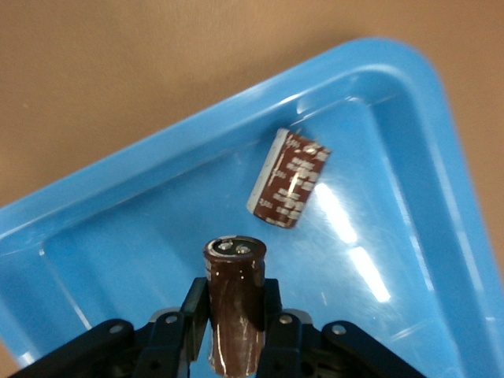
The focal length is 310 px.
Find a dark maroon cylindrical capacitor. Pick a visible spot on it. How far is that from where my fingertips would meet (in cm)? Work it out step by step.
Where the fingertips would meet: at (235, 307), depth ~ 16.4 cm
Dark maroon cylindrical capacitor: at (233, 257), depth ~ 12.8 cm
Ahead = object depth - fingertip depth = 12.8 - 16.4 = -3.6 cm
Right of the fingertips ~ 0.2 cm
Down from the fingertips ~ -3.5 cm
Total distance = sqrt(ahead**2 + right**2 + down**2) = sqrt((-3.6)**2 + 0.2**2 + (-3.5)**2) = 5.0 cm
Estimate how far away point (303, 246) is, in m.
0.186
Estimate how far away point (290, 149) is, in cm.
14.6
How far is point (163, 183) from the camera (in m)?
0.175
